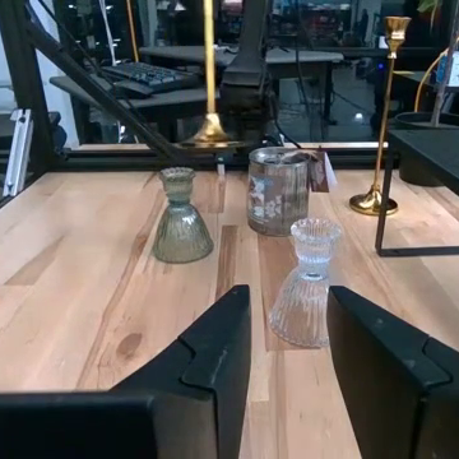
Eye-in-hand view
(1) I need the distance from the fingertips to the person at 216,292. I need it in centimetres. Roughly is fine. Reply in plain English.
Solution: I can't find the person in this picture.
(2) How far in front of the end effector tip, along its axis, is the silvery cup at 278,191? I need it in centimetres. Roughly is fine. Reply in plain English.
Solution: 38 cm.
